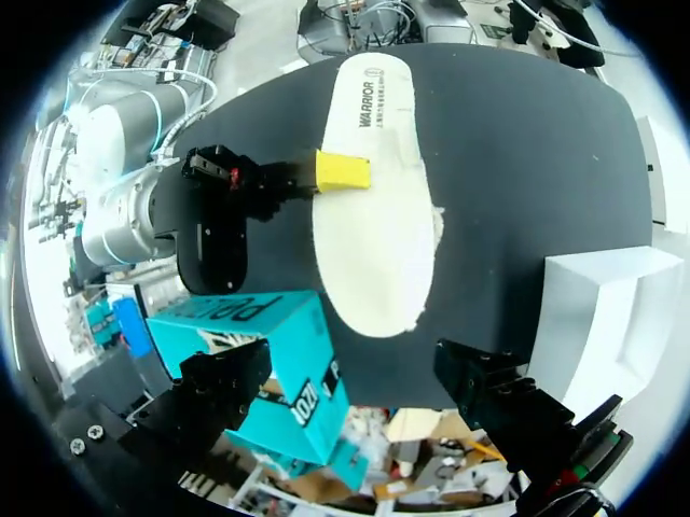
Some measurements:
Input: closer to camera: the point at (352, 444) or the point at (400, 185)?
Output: The point at (400, 185)
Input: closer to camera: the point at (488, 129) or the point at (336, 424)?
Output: The point at (488, 129)
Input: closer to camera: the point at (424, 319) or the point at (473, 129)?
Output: The point at (473, 129)
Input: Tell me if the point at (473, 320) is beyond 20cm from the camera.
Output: Yep
